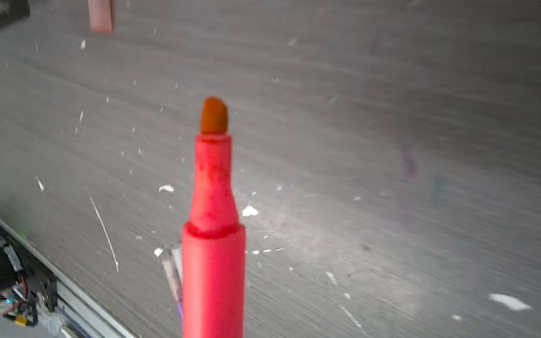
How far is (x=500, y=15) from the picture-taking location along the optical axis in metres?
0.144

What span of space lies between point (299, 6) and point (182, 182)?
0.131m

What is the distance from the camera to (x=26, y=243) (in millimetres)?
353

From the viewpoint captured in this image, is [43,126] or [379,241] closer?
[379,241]

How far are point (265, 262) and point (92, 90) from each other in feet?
0.659

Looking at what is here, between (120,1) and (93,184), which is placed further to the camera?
(93,184)

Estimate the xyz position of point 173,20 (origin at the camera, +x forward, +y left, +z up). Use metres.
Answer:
(0.199, 0.066, 0.092)

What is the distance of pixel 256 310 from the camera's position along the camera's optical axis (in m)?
0.216

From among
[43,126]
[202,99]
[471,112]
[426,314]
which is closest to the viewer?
[471,112]

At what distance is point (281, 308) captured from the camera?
0.207m

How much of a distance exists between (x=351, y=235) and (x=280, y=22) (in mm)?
118

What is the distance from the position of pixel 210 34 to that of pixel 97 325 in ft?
1.103

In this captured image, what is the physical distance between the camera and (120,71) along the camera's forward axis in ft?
0.739

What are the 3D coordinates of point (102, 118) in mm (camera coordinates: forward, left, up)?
(243, 148, 42)

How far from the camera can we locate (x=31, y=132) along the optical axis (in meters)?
0.293

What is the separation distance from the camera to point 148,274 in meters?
0.259

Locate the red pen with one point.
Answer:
(213, 288)

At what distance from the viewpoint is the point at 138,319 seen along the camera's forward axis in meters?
0.280
